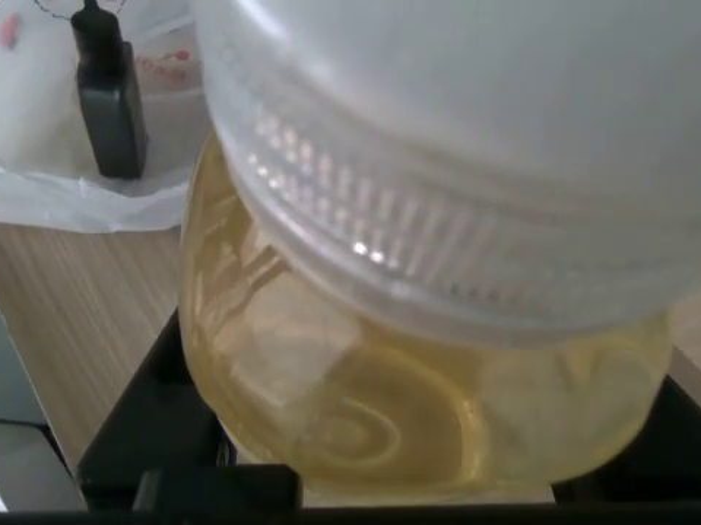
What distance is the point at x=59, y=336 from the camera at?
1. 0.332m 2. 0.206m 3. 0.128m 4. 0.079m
1
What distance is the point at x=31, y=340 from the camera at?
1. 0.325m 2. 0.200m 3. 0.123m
1
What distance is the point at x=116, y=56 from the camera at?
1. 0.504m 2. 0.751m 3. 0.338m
3
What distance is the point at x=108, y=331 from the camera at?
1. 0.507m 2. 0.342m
2
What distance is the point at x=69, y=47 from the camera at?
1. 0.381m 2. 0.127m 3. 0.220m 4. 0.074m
1
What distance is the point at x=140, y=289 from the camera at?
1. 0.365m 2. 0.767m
1
